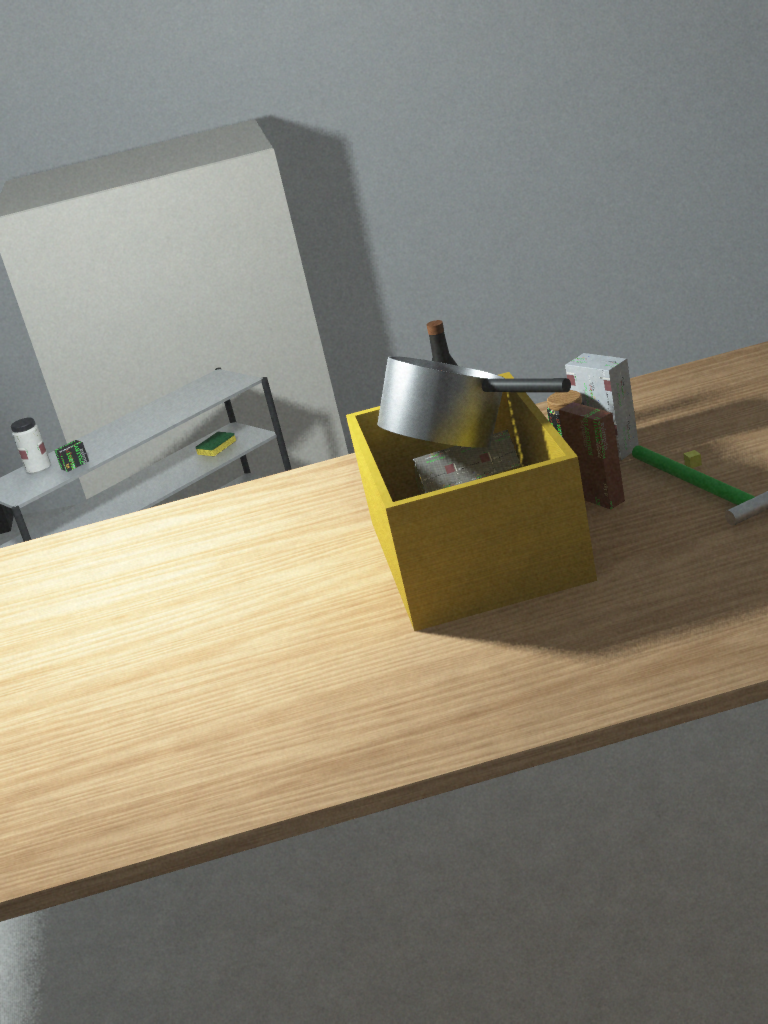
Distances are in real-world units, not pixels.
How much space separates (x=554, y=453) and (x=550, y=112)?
2738 mm

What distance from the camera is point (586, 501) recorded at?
231.0 centimetres

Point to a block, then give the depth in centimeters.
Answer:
(692, 459), 233.0 centimeters

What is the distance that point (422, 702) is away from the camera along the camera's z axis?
6.160 ft

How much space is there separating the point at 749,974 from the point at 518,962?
1.480 ft

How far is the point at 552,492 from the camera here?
199.0 centimetres

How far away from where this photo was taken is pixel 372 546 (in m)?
2.328

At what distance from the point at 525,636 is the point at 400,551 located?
0.227 metres

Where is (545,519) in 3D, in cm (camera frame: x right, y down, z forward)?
(24.7, 1.1, 200.7)

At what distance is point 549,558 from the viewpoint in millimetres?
2037

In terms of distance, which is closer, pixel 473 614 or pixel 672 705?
pixel 672 705

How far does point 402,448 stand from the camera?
7.677 feet

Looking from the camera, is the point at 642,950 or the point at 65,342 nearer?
the point at 642,950

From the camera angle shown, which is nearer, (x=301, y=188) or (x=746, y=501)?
(x=746, y=501)

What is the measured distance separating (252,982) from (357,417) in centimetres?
126.0

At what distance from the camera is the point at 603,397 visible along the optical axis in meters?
2.380

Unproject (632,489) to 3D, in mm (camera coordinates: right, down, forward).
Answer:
(438, -40, 2314)

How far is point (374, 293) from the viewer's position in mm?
4772
